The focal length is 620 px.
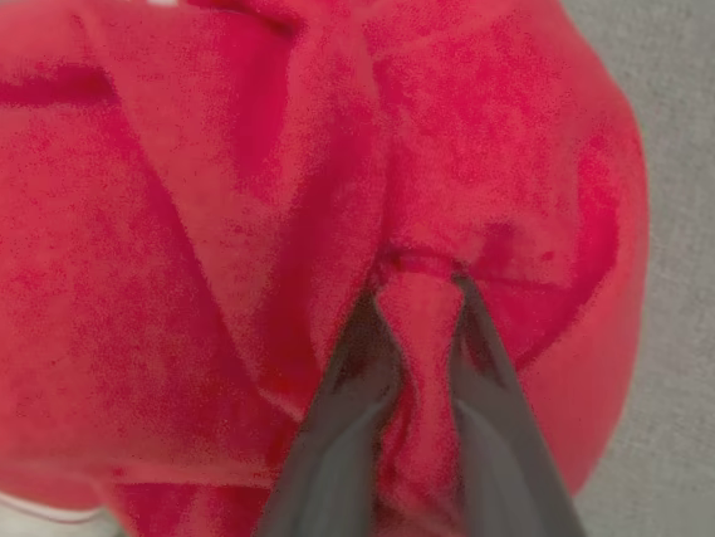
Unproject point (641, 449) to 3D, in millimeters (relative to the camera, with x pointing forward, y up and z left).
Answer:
(160, -50, -77)

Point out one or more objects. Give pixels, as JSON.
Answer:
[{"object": "garment", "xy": [87, 229]}]

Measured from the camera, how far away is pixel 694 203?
0.177m

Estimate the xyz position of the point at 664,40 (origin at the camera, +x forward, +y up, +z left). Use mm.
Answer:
(190, 76, -102)

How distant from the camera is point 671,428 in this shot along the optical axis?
0.162m

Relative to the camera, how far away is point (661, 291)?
0.558ft

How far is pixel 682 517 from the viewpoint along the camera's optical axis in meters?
0.158

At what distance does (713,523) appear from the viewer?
0.517ft

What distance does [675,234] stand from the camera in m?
0.174

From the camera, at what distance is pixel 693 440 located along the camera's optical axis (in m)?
0.162

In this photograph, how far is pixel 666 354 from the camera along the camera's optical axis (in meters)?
0.166
